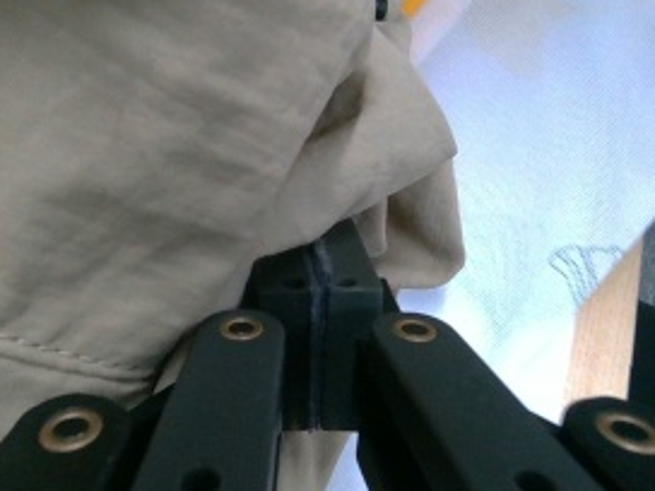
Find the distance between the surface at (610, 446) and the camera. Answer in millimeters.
59 millimeters.
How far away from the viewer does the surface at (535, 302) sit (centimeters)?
14.0 centimeters.
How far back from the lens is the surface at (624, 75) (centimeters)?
16.8 centimeters.
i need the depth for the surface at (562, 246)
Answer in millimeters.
150 millimeters.
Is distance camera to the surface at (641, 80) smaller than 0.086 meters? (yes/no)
No.
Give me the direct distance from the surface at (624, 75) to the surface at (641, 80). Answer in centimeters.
0.5 centimeters.
